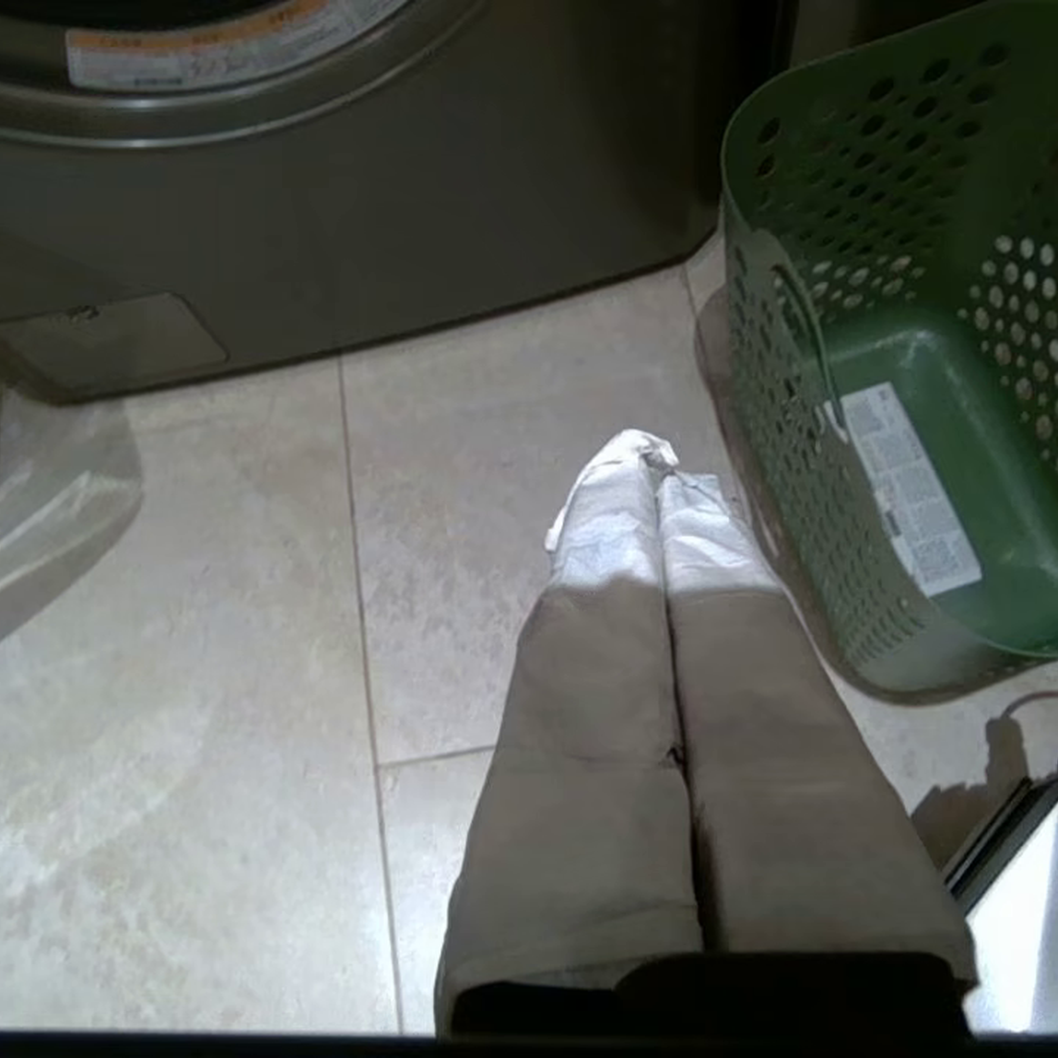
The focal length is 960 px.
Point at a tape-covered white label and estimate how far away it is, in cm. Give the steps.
Pixel: (933, 548)
Edges: (859, 391), (952, 589)
Size in the image = √((952 − 859)² + (589 − 391)²) = 219 px
Actual size ≈ 19.0 cm
Distance = focal length × actual size ÷ size in the image = 960 × 19.0 ÷ 219 = 83.3 cm
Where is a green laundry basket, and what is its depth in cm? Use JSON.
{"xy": [1030, 362], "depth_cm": 76.3}
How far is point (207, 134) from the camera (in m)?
0.62
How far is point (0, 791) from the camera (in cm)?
79.6
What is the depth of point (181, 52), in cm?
60.0
